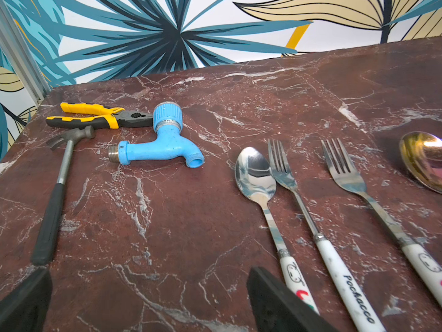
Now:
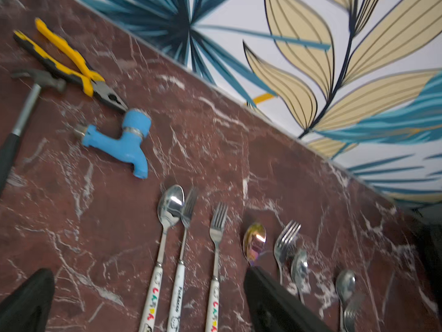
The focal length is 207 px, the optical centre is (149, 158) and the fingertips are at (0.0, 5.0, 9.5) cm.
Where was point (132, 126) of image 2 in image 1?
[161, 119]
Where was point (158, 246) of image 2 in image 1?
[268, 231]
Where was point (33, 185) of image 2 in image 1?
[86, 223]
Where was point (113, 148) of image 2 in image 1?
[151, 150]
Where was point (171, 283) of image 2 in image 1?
[326, 278]
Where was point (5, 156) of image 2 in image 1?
[53, 206]
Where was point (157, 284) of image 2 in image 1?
[299, 283]
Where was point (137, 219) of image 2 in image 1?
[218, 210]
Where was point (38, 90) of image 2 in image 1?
[71, 143]
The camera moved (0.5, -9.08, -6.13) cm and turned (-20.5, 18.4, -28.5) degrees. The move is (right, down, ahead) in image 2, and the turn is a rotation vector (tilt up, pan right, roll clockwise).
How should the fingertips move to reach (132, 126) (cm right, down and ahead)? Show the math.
Match in image 1: (161, 119)
Lens distortion: small
With the camera's turn undone = (161, 119) rotated by (20.5, -18.4, 28.5) degrees = (133, 29)
Parallax in y = 29 - 126 = -97 px
Pixels from centre = 29 - 158 = -129 px
Depth = (focal length * move down - pixels from centre * move ahead) / parallax = (207 * (-9.08) - (-129) * (-6.13)) / (-97) = (-1879.56 - 790.77) / (-97) = -2670.33 / (-97) = 27.5 cm
Right of the camera: about -2.3 cm
Down from the camera: about -4.1 cm
Offset = (right, down, depth) - fingertips = (-2.3, -4.1, 27.5) - (0.0, 5.0, 9.5) = (-2.3, -9.1, 18.0) cm
Would closing now pinch that exact spot? no
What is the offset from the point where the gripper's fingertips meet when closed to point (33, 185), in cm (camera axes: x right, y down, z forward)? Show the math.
Match in image 1: (86, 223)
Lens distortion: small
With the camera's turn undone = (86, 223) rotated by (20.5, -18.4, 28.5) degrees = (-3, 92)
Parallax in y = 92 - 185 = -93 px
Pixels from centre = 92 - 158 = -66 px
Depth = (focal length * move down - pixels from centre * move ahead) / parallax = (207 * (-9.08) - (-66) * (-6.13)) / (-93) = (-1879.56 - 404.58) / (-93) = -2284.14 / (-93) = 24.6 cm
Right of the camera: about -13.8 cm
Down from the camera: about 2.9 cm
Offset = (right, down, depth) - fingertips = (-13.8, 2.9, 24.6) - (0.0, 5.0, 9.5) = (-13.8, -2.1, 15.1) cm
Would closing now pinch that exact spot? no
